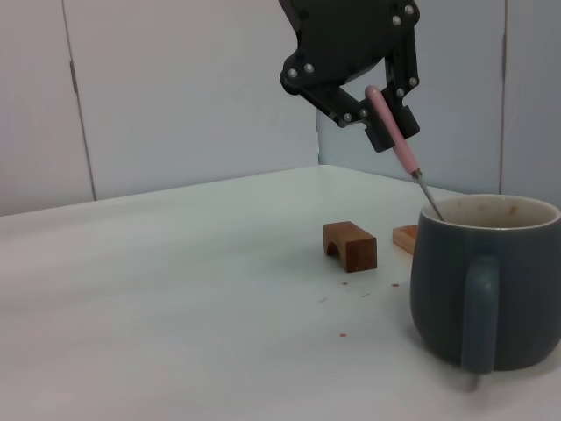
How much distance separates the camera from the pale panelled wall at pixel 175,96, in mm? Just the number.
861
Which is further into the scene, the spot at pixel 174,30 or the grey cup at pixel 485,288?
spot at pixel 174,30
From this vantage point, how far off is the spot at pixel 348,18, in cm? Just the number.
31.9
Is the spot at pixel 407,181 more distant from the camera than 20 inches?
Yes
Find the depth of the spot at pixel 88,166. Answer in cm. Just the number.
83.0
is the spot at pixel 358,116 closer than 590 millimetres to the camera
Yes
